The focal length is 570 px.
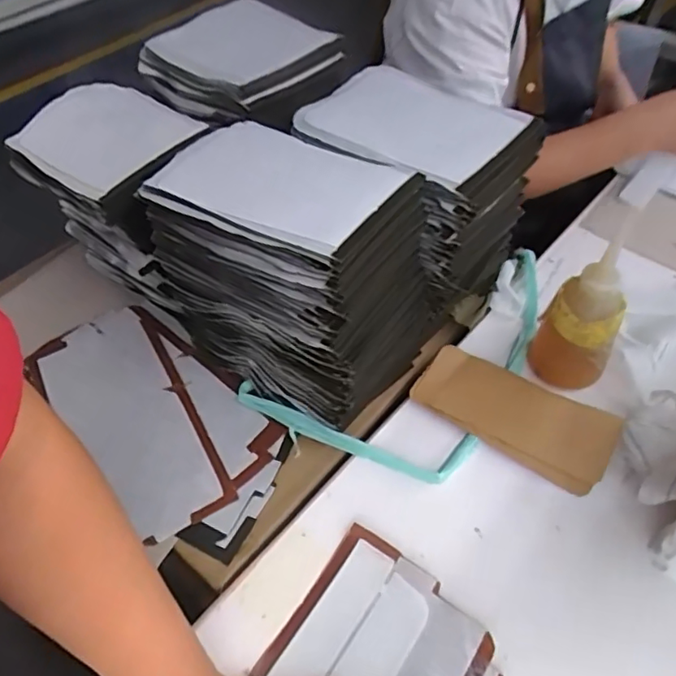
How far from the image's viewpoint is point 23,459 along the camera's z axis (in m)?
0.305

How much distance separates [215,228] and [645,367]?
14.72 inches

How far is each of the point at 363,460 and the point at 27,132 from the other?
0.441 meters

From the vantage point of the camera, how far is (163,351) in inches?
23.08

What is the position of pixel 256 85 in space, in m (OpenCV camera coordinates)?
(-0.069, -0.213, 0.483)

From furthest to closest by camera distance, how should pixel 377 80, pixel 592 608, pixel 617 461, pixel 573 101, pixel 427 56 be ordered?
pixel 573 101
pixel 427 56
pixel 377 80
pixel 617 461
pixel 592 608

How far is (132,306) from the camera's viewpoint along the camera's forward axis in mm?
636

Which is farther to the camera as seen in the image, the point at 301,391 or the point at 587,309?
the point at 301,391

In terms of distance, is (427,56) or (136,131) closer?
(136,131)

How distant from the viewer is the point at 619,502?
1.433ft

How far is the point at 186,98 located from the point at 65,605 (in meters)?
0.479

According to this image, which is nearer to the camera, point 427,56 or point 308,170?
point 308,170

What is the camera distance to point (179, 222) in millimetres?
426

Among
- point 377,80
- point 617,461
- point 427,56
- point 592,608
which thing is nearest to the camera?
point 592,608

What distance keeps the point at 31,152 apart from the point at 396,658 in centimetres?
52.9

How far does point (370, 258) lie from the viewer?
38.7 centimetres

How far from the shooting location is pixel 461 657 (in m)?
0.379

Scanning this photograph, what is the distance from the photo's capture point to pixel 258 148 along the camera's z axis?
1.581 ft

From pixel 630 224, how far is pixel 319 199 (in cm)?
39.7

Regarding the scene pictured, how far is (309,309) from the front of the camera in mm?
398

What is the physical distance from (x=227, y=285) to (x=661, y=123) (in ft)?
1.543

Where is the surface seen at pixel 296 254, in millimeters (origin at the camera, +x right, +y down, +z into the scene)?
(-27, -54, 374)

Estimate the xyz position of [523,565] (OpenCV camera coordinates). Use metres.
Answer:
(0.138, 0.168, 0.423)
